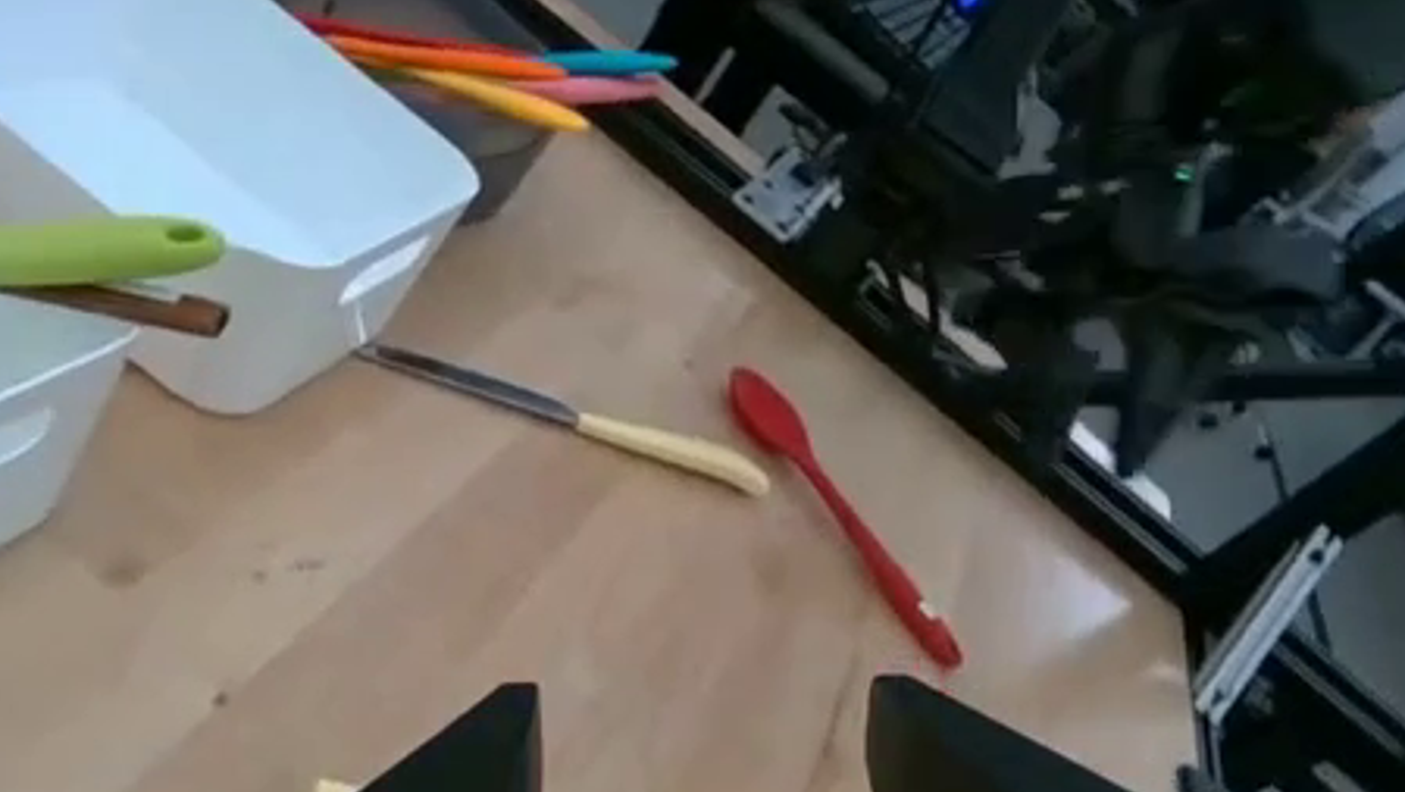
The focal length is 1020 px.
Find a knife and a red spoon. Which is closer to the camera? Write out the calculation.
Knife: pixel (661, 446), depth ≈ 49.1 cm
Red spoon: pixel (765, 411), depth ≈ 56.1 cm
Compare the depths: 49.1 < 56.1
Closer: knife
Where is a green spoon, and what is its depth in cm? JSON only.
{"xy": [98, 248], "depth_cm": 25.0}
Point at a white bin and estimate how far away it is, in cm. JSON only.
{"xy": [82, 86], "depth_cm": 43.9}
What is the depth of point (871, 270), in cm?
72.9
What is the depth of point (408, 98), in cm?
48.0
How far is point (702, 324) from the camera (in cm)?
61.1
